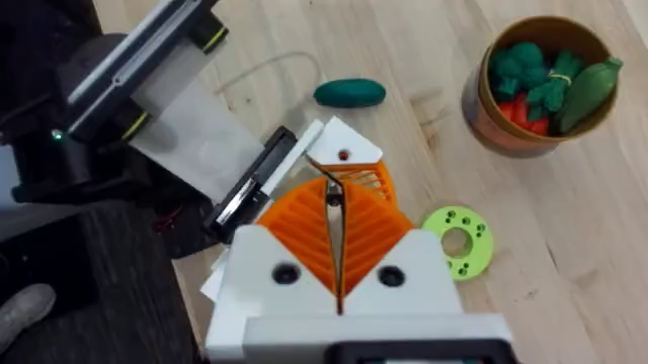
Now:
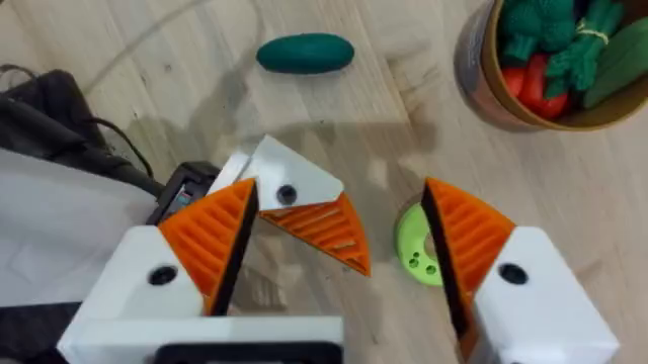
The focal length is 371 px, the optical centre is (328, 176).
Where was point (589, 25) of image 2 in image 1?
[557, 72]
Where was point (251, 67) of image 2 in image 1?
[309, 103]
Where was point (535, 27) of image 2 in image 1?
[517, 72]
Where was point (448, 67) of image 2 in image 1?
[456, 106]
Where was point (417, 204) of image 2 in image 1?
[435, 212]
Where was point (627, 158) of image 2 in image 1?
[609, 181]
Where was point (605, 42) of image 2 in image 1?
[569, 82]
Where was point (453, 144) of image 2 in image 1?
[463, 164]
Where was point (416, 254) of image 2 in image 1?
hidden
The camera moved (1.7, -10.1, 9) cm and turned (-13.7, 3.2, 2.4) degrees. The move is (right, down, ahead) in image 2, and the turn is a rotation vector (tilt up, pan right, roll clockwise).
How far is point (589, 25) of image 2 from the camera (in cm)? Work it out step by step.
In image 1: (557, 72)
Lens distortion: small
Corrected for the turn = (557, 72) rotated by (13.7, -3.2, -2.4) degrees = (545, -37)
Shift in y = -37 - 25 = -62 px
Pixels from centre = -37 - 176 = -213 px
Depth = (focal length · move down - pixels from centre · move ahead) / shift = (371 · (-10.1) - (-213) · 9) / (-62) = (-3747.1 - (-1917)) / (-62) = -1830.1 / (-62) = 29.5 cm
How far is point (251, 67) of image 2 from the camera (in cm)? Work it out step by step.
In image 1: (309, 103)
Lens distortion: small
Corrected for the turn = (309, 103) rotated by (13.7, -3.2, -2.4) degrees = (280, 5)
Shift in y = 5 - 67 = -62 px
Pixels from centre = 5 - 176 = -171 px
Depth = (focal length · move down - pixels from centre · move ahead) / shift = (371 · (-10.1) - (-171) · 9) / (-62) = (-3747.1 - (-1539)) / (-62) = -2208.1 / (-62) = 35.6 cm
